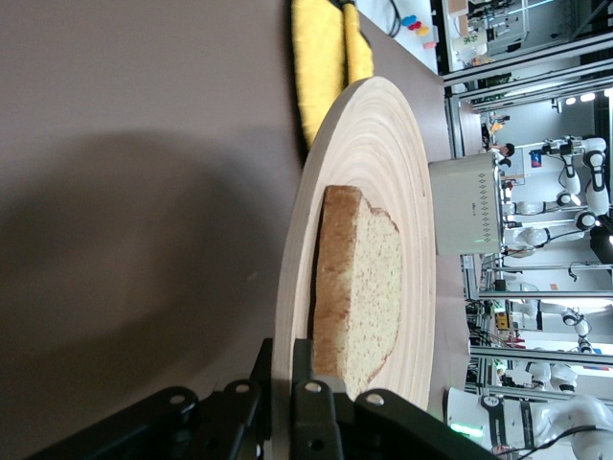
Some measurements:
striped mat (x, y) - no striped mat in this image
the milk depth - not in the image
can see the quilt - 0
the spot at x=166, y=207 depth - 0.233 m
